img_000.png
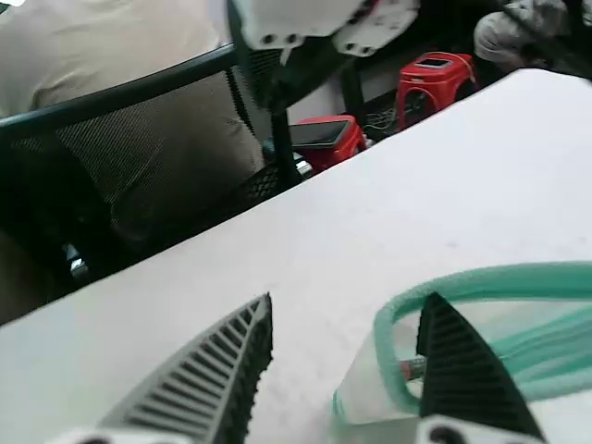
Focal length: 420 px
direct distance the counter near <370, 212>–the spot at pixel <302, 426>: 24.2 centimetres
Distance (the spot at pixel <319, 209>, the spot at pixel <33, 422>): 33.7 centimetres
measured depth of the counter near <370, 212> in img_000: 45.9 centimetres
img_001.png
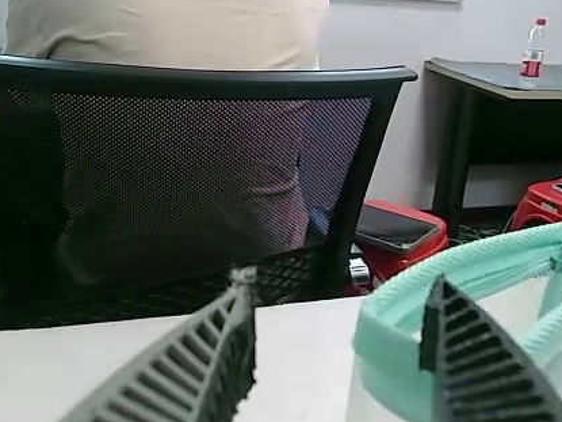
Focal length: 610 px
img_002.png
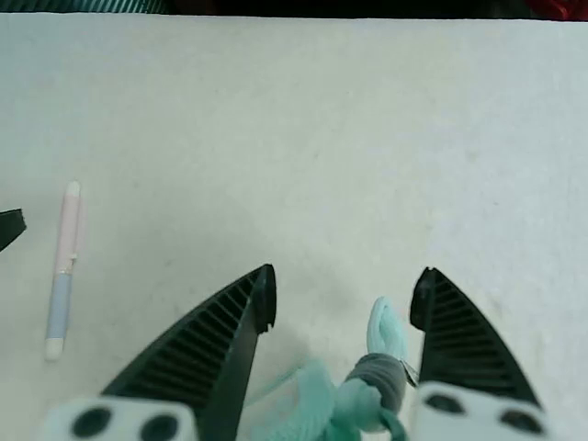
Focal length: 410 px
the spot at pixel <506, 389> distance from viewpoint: 7.6 centimetres
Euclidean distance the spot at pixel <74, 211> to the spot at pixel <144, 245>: 5.9 centimetres
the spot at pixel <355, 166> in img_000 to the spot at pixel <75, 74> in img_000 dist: 44.1 centimetres
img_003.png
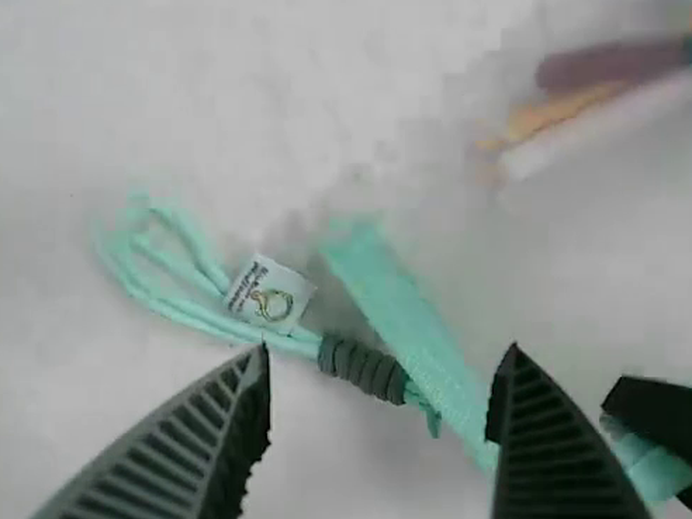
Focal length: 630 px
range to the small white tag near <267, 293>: 25.0 centimetres
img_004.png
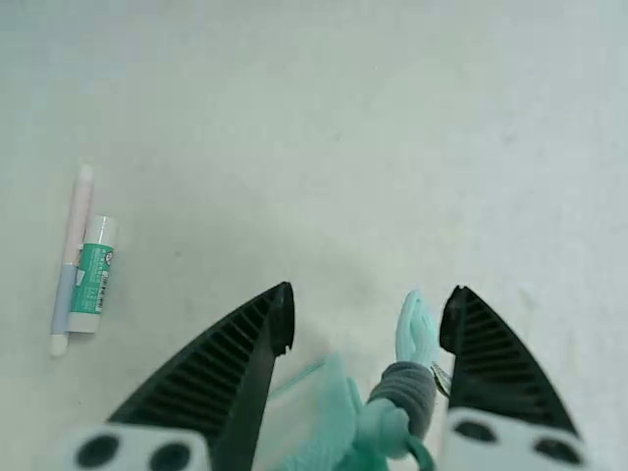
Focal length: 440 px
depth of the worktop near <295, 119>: 33.6 centimetres
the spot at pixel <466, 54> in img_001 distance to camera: 218.7 centimetres
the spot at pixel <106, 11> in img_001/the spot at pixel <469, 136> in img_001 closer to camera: the spot at pixel <106, 11> in img_001
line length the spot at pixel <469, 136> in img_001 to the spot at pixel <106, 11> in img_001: 164.8 centimetres
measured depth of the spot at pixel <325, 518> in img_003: 27.5 centimetres
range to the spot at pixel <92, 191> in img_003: 24.1 centimetres
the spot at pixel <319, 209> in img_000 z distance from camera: 48.7 centimetres
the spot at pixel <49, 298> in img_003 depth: 25.0 centimetres
